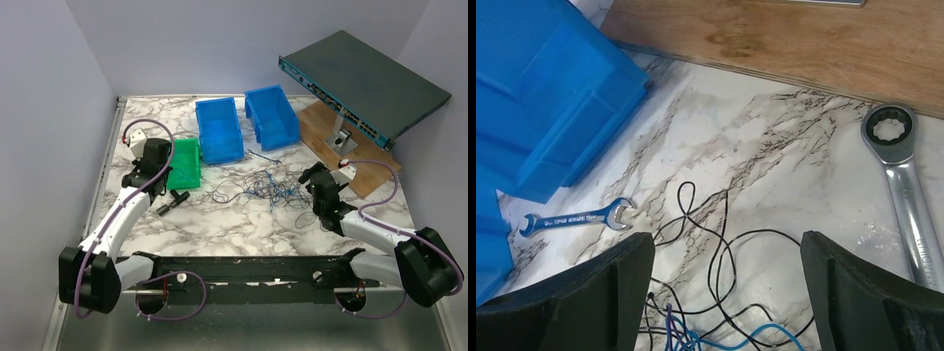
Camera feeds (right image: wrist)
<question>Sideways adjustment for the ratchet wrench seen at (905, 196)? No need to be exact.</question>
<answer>I'd say 10 cm to the right.</answer>
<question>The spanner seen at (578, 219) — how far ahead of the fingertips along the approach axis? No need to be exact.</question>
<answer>Roughly 10 cm.</answer>
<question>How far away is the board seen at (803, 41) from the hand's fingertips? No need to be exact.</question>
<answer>That's about 17 cm.</answer>
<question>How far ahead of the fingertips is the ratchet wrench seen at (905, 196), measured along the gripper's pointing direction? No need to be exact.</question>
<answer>About 4 cm along the axis.</answer>
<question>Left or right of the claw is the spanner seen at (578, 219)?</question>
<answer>Easy: left.</answer>
